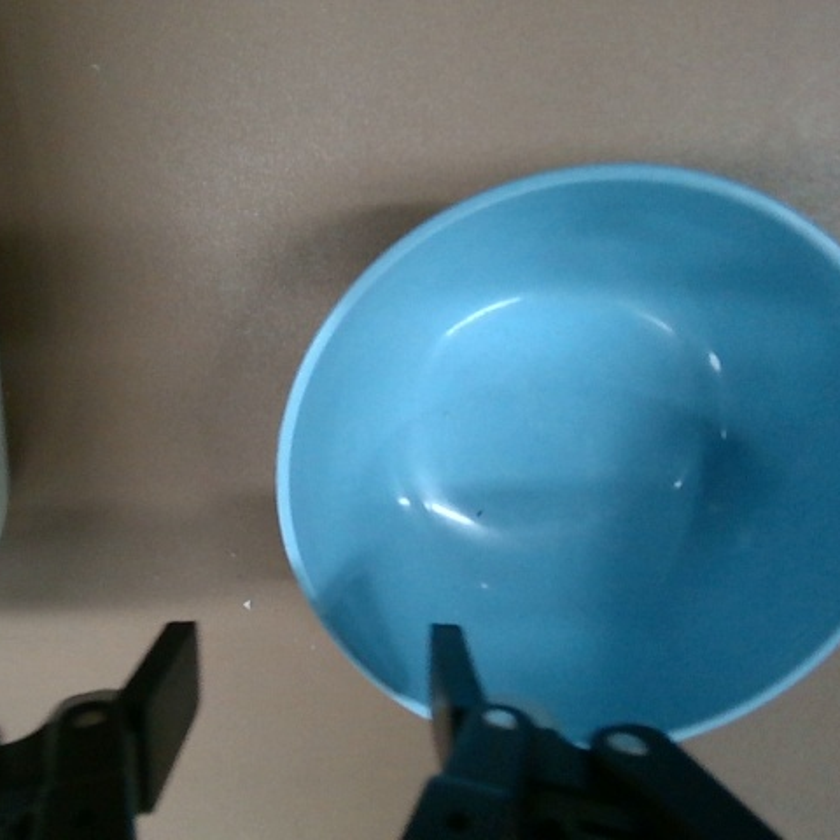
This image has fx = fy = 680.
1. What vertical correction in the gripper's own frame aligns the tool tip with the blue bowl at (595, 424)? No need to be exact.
61 millimeters up.
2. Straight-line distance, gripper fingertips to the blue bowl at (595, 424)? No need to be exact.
100 millimeters.
